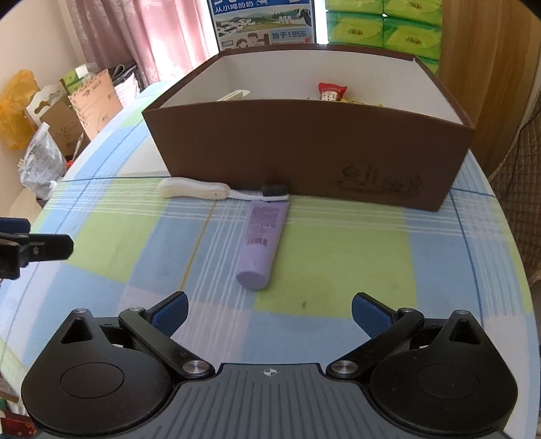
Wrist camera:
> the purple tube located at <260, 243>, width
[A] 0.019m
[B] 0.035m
[B] 0.035m
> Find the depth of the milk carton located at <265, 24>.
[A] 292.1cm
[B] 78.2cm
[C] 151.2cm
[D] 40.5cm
[D] 40.5cm
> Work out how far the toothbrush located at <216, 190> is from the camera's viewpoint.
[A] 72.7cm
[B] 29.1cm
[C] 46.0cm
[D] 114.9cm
[B] 29.1cm
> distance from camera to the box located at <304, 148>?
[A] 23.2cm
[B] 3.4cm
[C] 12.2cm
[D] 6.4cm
[A] 23.2cm
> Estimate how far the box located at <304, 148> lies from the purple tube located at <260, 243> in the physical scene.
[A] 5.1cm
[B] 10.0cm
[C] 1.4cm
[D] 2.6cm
[B] 10.0cm
